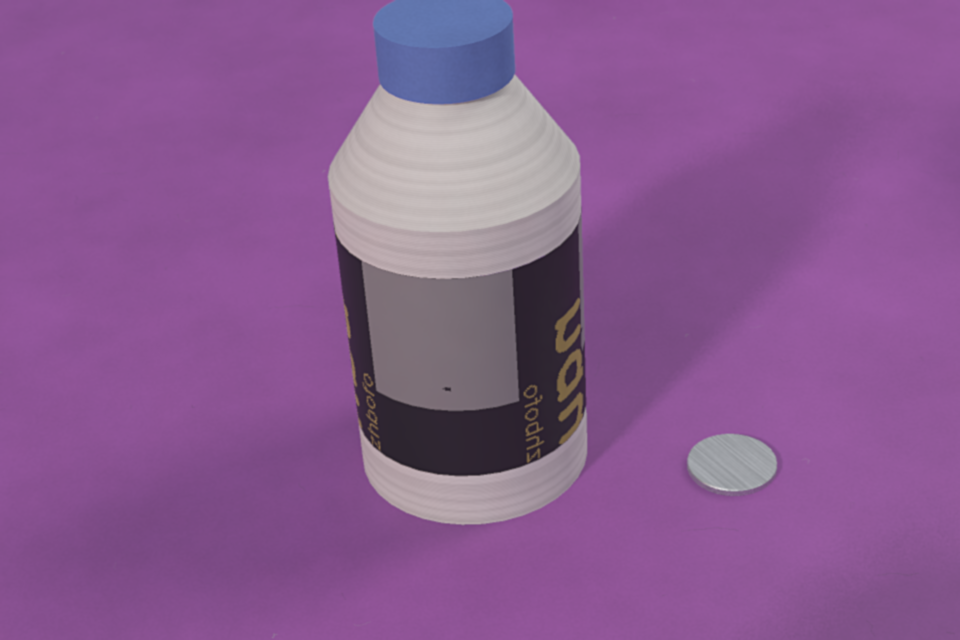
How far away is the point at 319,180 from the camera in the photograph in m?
0.54

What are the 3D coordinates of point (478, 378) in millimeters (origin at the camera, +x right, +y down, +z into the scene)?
(0, 13, 371)

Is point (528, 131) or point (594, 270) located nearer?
point (528, 131)

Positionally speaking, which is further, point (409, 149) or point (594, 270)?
point (594, 270)

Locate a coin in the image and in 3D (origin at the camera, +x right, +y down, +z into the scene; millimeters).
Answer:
[732, 465], at (62, 36, 405)

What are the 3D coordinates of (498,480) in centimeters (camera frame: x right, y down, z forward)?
(0.4, 3.8, 38.9)

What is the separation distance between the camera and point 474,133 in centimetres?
34.9

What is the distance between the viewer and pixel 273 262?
498mm

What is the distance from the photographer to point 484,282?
35.7 centimetres

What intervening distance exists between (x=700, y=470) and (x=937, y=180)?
0.540 feet

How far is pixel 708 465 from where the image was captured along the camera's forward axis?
1.330 ft

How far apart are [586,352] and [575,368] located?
62 mm

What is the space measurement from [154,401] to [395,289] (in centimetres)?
11.1

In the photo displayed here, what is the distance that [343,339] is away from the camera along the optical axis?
463 millimetres

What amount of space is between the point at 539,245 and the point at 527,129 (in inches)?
0.99

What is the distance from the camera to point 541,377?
378 mm

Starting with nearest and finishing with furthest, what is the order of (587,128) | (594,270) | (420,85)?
(420,85) < (594,270) < (587,128)

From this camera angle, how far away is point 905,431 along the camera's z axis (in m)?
0.41
